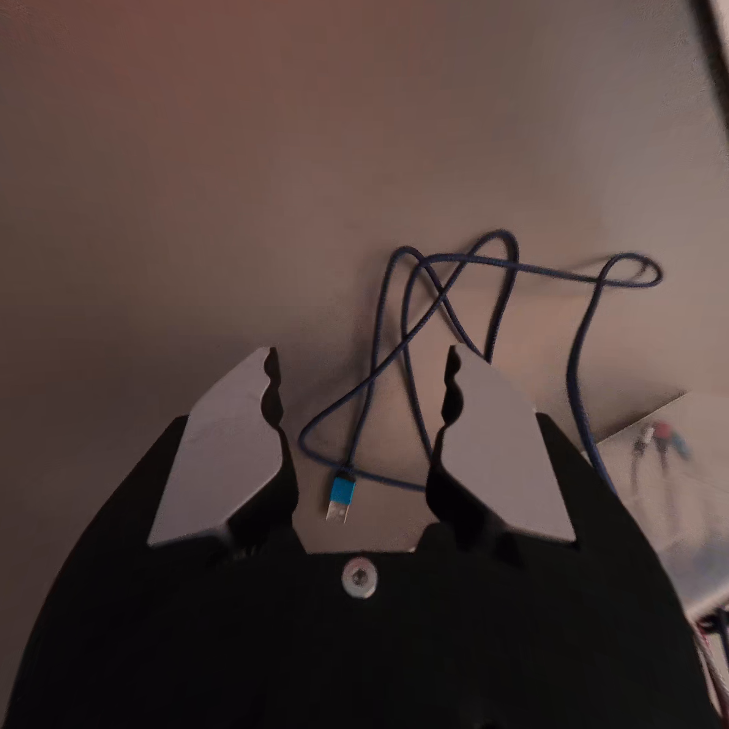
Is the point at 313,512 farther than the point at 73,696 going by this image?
Yes

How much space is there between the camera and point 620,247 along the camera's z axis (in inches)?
7.93

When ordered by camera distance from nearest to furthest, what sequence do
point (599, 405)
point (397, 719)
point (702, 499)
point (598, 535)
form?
point (397, 719)
point (598, 535)
point (702, 499)
point (599, 405)

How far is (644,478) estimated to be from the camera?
16.6 centimetres

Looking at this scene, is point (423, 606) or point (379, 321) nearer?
point (423, 606)

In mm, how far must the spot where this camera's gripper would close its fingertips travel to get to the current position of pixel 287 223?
84

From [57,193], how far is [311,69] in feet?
0.458

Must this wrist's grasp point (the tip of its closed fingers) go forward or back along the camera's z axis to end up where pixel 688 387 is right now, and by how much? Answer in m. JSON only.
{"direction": "forward", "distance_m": 0.082}

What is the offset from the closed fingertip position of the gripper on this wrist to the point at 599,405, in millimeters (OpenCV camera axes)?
(167, 36, 72)

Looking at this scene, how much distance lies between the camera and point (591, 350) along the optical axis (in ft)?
0.686

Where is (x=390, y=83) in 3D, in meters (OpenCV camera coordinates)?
(0.014, -0.151, 0.165)

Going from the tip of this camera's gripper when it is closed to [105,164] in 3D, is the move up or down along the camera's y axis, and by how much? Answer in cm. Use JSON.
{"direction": "up", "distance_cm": 9.0}

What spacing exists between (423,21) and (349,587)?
0.818ft

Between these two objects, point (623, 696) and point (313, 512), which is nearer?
point (623, 696)

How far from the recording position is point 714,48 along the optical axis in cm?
19.2

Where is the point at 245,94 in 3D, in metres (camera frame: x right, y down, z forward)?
(-0.060, -0.136, 0.155)

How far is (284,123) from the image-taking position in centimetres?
16.0

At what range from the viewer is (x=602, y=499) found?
66 millimetres

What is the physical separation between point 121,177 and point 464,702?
22.0 cm

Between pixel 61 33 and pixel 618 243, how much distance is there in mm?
319

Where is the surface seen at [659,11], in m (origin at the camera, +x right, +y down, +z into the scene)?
(0.176, -0.210, 0.183)

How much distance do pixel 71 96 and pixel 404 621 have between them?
0.238 metres

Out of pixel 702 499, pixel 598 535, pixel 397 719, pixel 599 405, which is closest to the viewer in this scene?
pixel 397 719

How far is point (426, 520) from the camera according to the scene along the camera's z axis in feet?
0.681

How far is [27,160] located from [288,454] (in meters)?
0.194

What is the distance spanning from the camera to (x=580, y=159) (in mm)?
188

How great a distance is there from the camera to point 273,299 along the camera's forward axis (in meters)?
0.171
